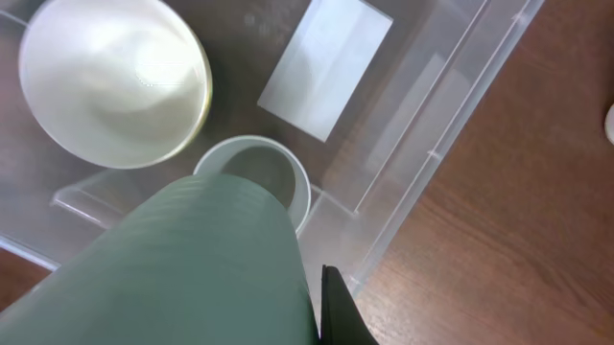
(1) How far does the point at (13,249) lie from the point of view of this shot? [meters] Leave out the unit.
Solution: 0.290
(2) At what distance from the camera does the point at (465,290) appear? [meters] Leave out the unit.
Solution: 0.328
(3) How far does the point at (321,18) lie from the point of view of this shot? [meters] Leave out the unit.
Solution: 0.279
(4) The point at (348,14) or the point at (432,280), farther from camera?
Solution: point at (432,280)
